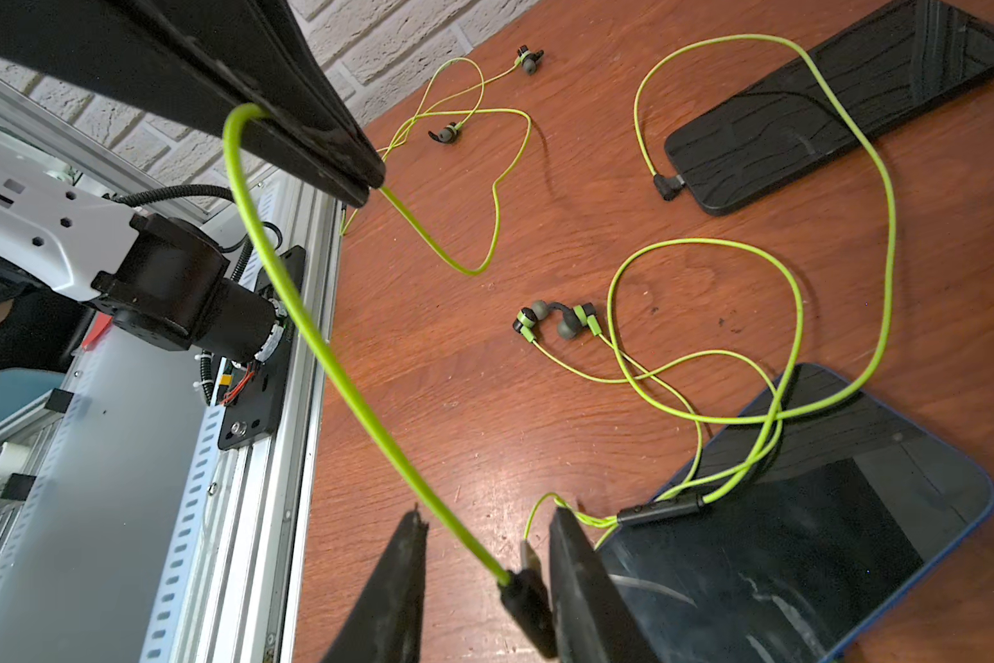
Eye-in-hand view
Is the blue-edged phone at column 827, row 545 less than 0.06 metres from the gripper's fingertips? no
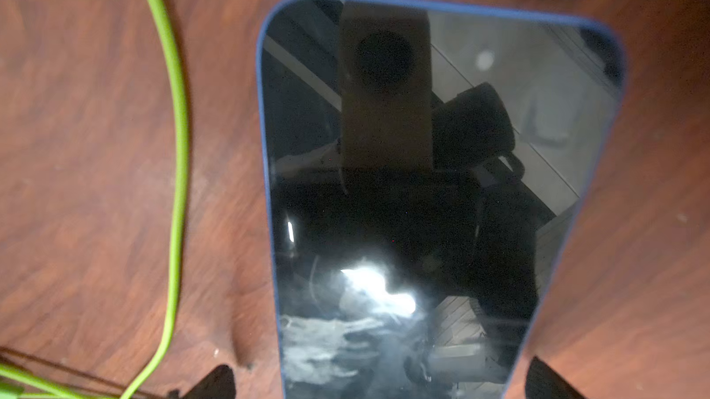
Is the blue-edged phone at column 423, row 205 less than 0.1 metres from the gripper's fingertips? yes
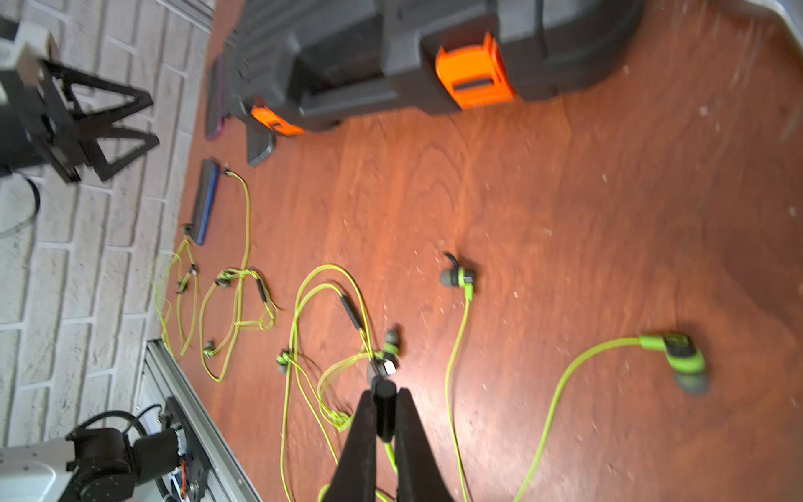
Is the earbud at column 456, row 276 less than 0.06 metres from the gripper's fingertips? no
